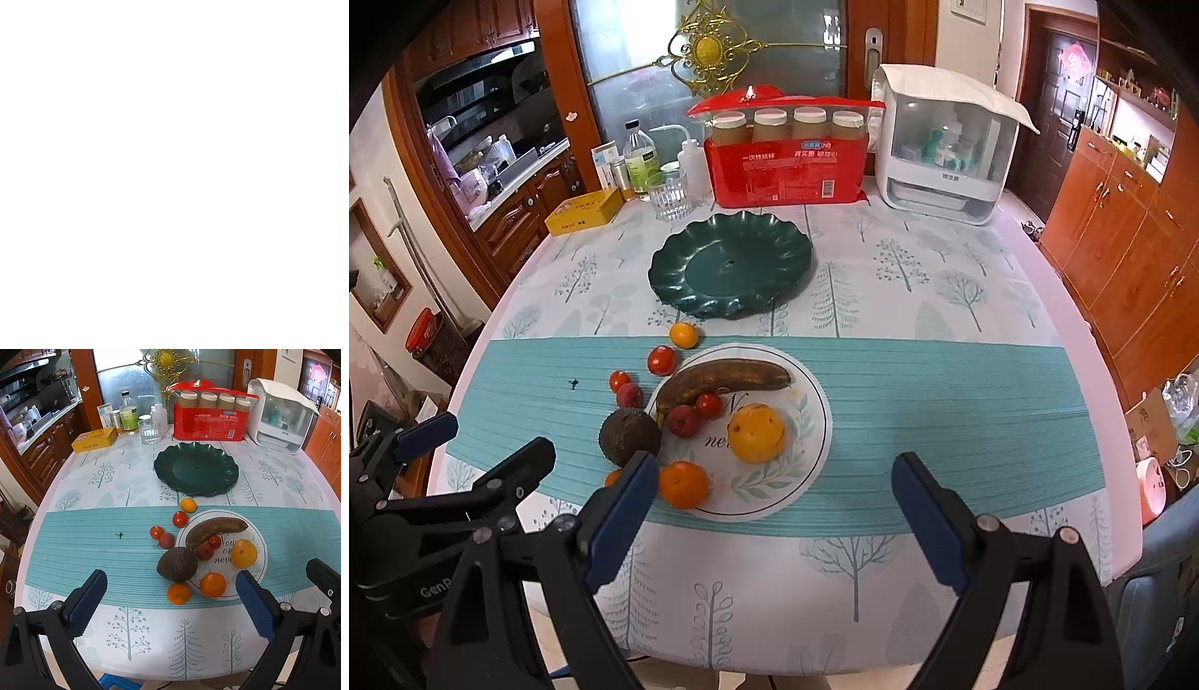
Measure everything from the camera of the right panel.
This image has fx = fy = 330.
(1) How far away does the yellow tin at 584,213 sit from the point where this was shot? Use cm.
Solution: Around 56.9 cm.
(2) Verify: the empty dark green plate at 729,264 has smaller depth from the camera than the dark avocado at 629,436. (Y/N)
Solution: N
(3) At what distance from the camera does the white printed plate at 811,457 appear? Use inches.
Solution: About 12.2 in.
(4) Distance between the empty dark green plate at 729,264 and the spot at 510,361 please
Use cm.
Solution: approx 39.4 cm
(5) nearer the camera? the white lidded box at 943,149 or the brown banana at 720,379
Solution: The brown banana is closest.
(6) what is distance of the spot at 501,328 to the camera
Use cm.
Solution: Its depth is about 44.4 cm.
